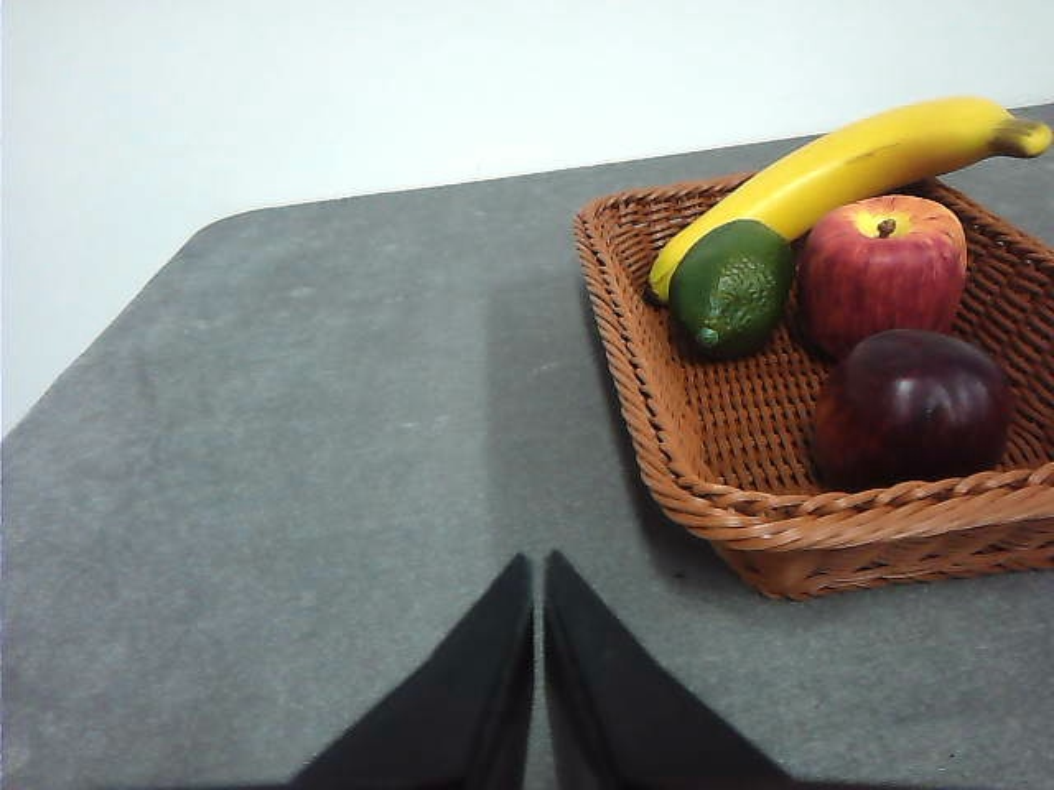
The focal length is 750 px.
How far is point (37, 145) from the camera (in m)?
0.66
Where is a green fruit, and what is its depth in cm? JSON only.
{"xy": [730, 287], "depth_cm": 34.1}
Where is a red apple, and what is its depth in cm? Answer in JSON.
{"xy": [883, 262], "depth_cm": 31.0}
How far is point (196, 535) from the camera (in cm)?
31.9
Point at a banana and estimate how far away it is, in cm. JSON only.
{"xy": [898, 147], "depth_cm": 37.6}
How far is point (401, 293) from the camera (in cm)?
50.5
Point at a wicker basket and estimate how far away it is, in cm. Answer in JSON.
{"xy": [718, 428], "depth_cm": 32.4}
